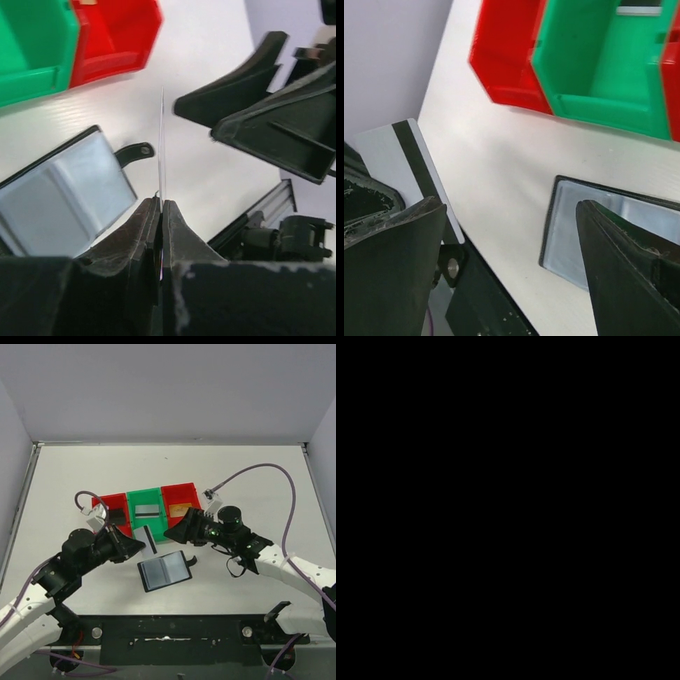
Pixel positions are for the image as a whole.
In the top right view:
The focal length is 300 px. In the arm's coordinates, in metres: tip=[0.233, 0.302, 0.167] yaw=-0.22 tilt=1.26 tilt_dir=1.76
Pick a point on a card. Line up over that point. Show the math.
Card: at (403, 157)
Spot straight below the gripper: (654, 212)
Gap right in the picture ≈ -0.066 m
Gap up in the picture ≈ 0.030 m
Picture right, in the arm's axes = (cos(yaw), sin(yaw)) = (cos(-0.22), sin(-0.22)) = (0.976, -0.218)
Picture up, in the arm's axes = (-sin(yaw), cos(yaw)) = (0.218, 0.976)
Move = gap right * picture right + gap up * picture up = -0.066 * (0.976, -0.218) + 0.030 * (0.218, 0.976) = (-0.058, 0.044) m
New position = tip + move = (0.233, 0.302) + (-0.058, 0.044) = (0.175, 0.346) m
Distance to move = sqrt((-0.058)^2 + 0.044^2) = 0.073 m
Lined up before the move (within 0.02 m)? 0.073 >= 0.02, so no
